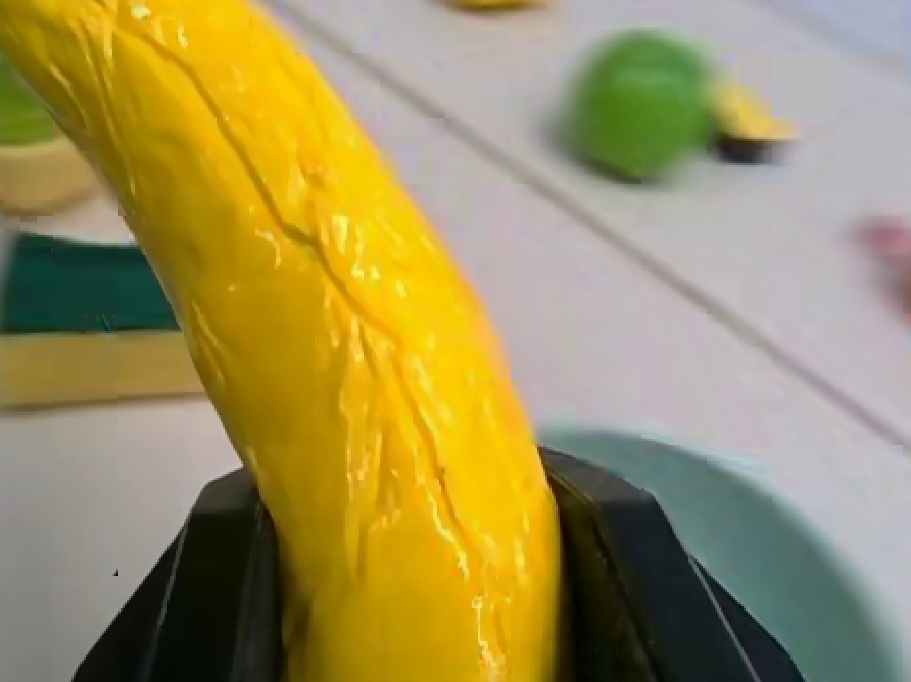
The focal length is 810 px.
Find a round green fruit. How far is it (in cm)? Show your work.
Pixel: (640, 115)
Opposite edges: (579, 89), (712, 123)
Size in pixels = √((712 - 579)² + (123 - 89)²) = 137 px
Physical size ≈ 5.8 cm
Distance = focal length · physical size / size in pixels = 810 · 5.8 / 137 = 34.3 cm
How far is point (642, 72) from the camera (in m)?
0.328
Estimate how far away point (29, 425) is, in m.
0.242
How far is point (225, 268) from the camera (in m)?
0.078
